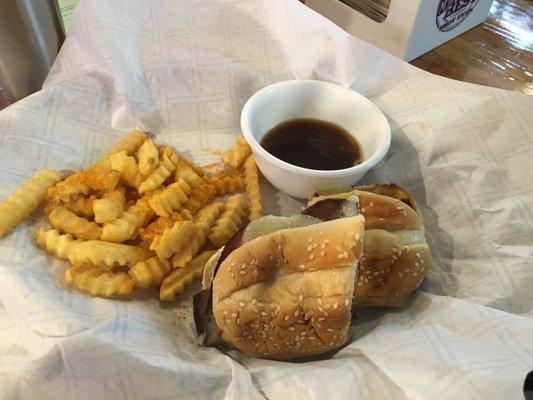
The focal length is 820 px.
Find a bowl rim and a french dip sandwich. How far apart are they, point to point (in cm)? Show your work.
Bowl rim: at (302, 169), depth ~ 53.4 cm
French dip sandwich: at (312, 272), depth ~ 45.9 cm
Difference across the image ~ 6.1 cm
Depth difference = 53.4 - 45.9 = 7.5 cm
Distance = sqrt(difference across the image**2 + depth difference**2) = sqrt(6.1**2 + 7.5**2) = 9.7 cm
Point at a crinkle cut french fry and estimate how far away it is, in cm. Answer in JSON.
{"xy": [90, 250], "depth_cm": 49.0}
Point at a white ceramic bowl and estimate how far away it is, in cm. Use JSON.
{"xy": [317, 108], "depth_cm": 59.6}
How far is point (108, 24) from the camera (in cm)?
59.4
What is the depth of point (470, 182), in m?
0.550
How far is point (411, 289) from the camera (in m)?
0.491
